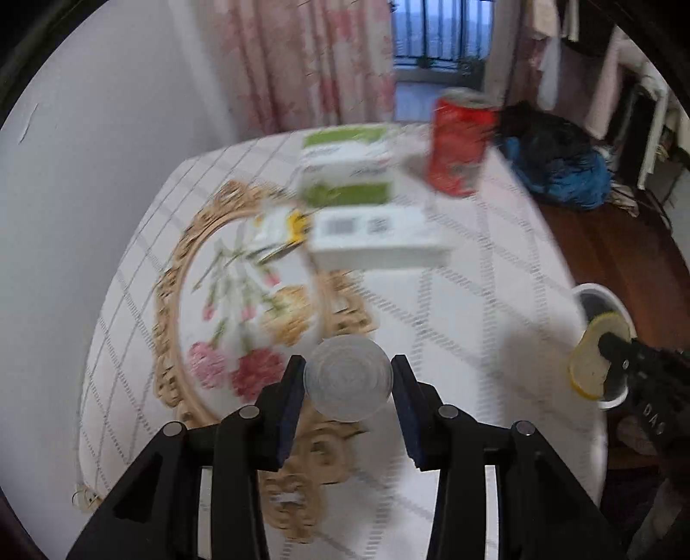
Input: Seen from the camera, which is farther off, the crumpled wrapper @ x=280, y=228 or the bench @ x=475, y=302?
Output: The crumpled wrapper
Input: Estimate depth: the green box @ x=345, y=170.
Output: Approx. 23.0 cm
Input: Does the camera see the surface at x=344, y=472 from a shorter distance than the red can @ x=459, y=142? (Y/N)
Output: Y
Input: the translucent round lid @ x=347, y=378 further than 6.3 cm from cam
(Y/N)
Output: Y
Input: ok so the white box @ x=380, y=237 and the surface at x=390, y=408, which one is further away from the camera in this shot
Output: The white box @ x=380, y=237
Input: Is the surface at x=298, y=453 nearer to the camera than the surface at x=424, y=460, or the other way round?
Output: The surface at x=424, y=460
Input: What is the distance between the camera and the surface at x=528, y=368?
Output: Approx. 16.9 cm
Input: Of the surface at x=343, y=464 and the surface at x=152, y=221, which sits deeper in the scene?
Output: The surface at x=152, y=221
